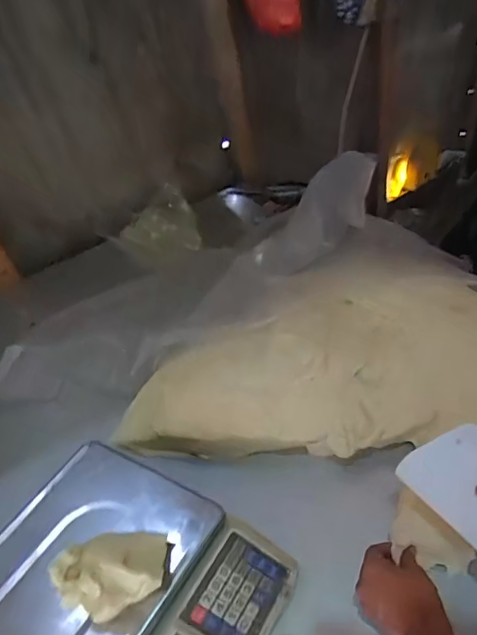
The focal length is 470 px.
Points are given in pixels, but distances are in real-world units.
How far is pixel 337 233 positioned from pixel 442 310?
25.9 centimetres

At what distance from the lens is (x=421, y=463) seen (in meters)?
0.511

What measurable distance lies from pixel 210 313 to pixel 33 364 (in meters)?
0.293

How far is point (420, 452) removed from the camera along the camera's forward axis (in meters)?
0.512

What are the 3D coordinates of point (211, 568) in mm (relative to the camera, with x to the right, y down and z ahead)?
(-28, 299, 533)

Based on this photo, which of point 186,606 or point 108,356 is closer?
point 186,606

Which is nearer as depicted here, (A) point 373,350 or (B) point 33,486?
(A) point 373,350

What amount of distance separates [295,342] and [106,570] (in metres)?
0.385

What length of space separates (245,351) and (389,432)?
0.249 metres

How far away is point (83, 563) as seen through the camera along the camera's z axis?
485 mm

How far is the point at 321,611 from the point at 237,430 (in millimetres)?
269

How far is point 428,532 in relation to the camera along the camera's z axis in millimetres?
533

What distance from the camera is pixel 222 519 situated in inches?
22.28

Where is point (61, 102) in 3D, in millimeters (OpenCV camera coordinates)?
(-377, -468, 1243)

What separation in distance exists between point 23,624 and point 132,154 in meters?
1.133

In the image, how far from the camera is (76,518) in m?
0.606

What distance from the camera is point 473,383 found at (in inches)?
25.77

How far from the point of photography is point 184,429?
0.694 metres

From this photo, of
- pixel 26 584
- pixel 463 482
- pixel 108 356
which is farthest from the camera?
pixel 108 356

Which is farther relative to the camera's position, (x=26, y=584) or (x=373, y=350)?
(x=373, y=350)

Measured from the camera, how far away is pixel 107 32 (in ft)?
4.404

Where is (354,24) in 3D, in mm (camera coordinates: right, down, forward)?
(343, -801, 1390)

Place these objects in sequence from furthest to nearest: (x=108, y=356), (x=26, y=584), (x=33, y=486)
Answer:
(x=108, y=356)
(x=33, y=486)
(x=26, y=584)
